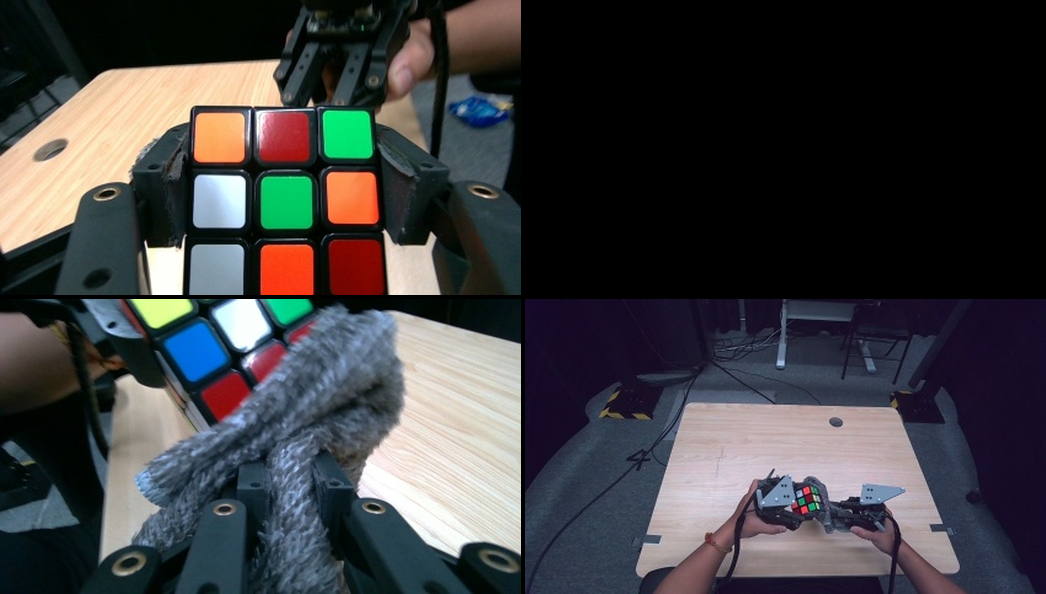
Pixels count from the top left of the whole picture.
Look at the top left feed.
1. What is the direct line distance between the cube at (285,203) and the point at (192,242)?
30mm
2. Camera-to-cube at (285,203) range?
81mm
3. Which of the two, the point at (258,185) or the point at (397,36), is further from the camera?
The point at (397,36)
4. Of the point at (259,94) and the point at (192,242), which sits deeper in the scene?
The point at (259,94)
